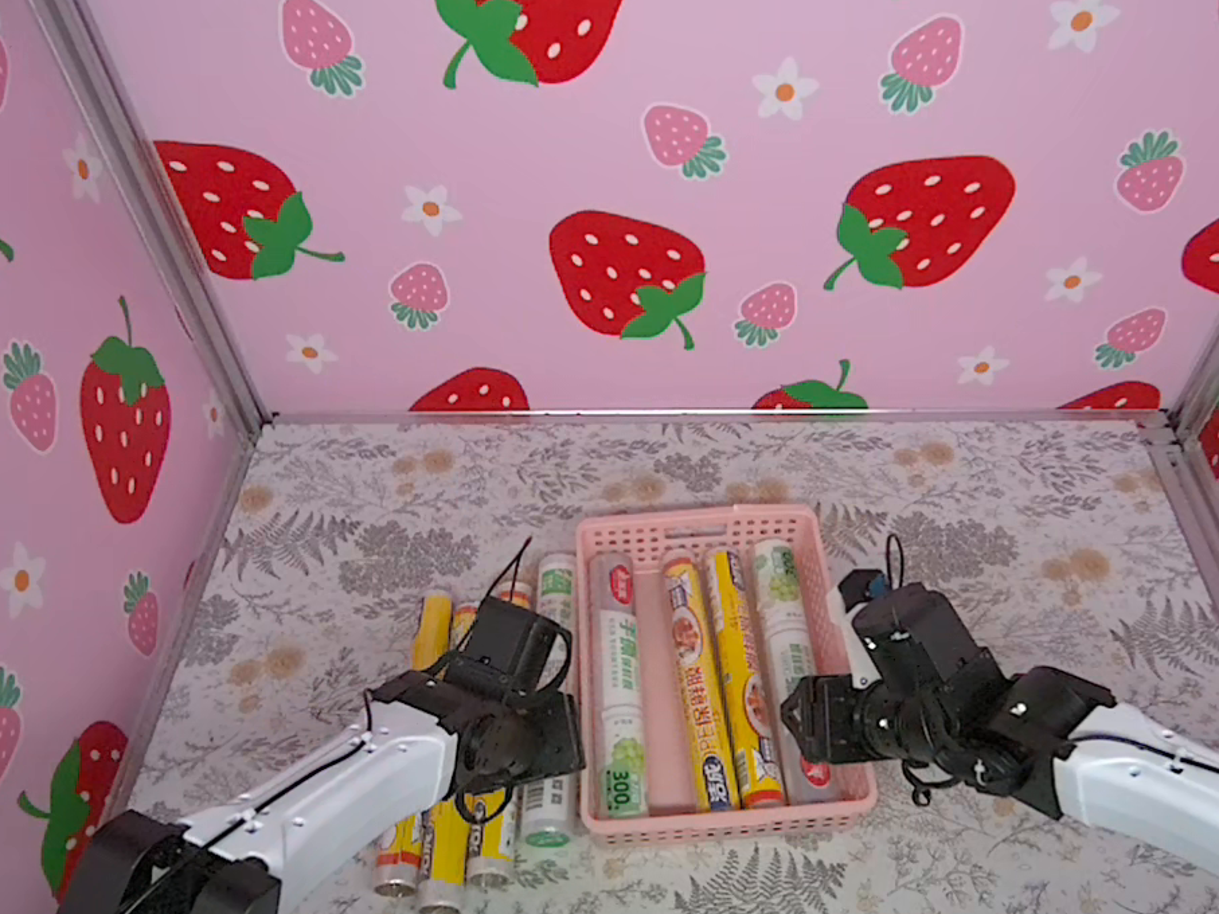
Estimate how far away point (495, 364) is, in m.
1.22
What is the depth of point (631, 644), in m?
0.98
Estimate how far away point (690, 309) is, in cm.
116.2
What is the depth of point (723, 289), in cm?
113.9
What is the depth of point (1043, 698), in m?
0.61
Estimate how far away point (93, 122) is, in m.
0.93
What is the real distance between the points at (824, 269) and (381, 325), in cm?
52.3
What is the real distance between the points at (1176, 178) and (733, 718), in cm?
73.0
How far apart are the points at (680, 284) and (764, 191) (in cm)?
15.2
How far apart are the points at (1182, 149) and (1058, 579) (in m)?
0.46
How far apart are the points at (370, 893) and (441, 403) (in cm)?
62.5
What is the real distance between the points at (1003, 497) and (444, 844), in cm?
73.5
